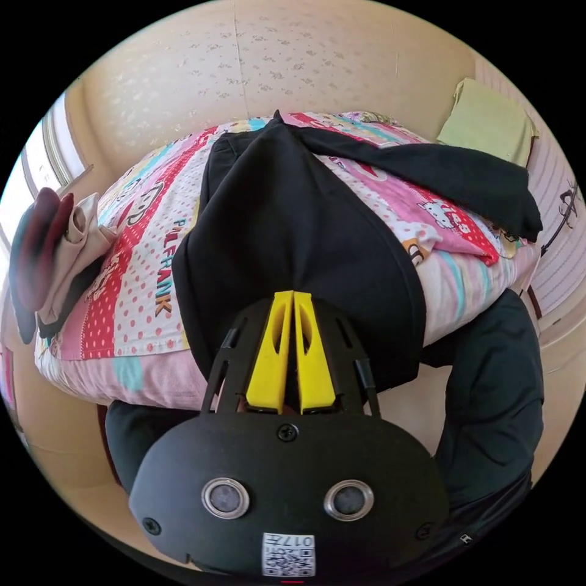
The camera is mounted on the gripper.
nearer to lens (the black pants at (287, 232) / the point at (396, 200)):
black pants at (287, 232)
closer to viewer the point at (235, 177) vs the point at (177, 405):
point at (177, 405)
sensor-to-point at (239, 227) distance (inches):
9
lens-to-patterned bedspread at (140, 268) distance (inches):
8
camera range to the point at (359, 240) (inches):
9
the point at (259, 224) depth (from camera) (inches):
9
sensor-to-point at (196, 382) distance (inches):
7
